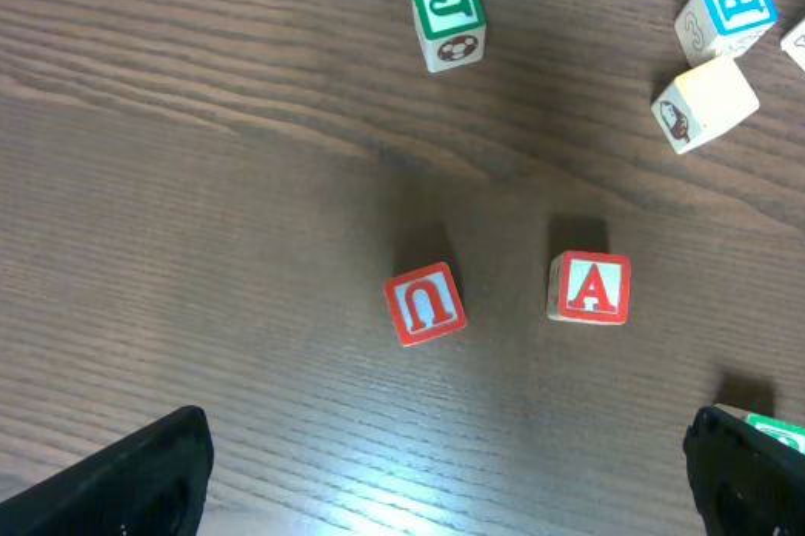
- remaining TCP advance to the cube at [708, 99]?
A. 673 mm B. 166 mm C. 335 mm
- B
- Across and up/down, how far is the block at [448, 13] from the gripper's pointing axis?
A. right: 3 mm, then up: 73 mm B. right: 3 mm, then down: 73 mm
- A
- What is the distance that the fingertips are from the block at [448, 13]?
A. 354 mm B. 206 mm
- B
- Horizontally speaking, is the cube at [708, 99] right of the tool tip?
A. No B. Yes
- B
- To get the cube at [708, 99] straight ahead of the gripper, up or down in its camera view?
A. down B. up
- B
